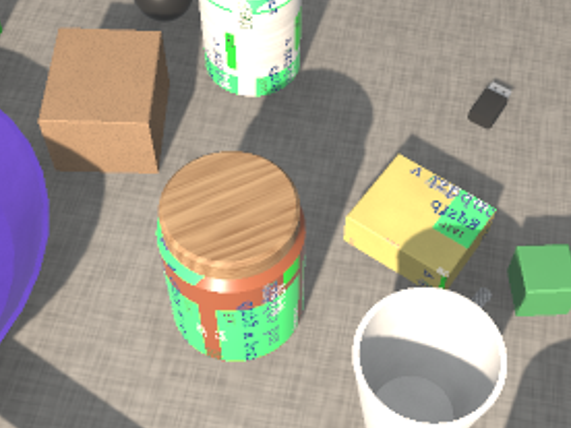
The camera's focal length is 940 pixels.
(1) Is the cup located at (425, 371) less than 100 centimeters out from the lens?
Solution: yes
(2) How far off is the jar located at (249, 5) from whoever took this picture? In cm, please. No need to be exact.
Solution: 53 centimeters
(3) What's the camera depth reading for pixel (21, 112)? In cm, please. No need to be exact.
Solution: 59 centimeters
(4) Say the depth of pixel (528, 280). In cm, please. No need to be exact.
Solution: 49 centimeters
(5) Do you think pixel (555, 166) or pixel (530, 292) is closer to the camera?
Solution: pixel (530, 292)
(6) How far away from the viewer does pixel (34, 247) sit? In cm, please. No need to be exact.
Solution: 50 centimeters
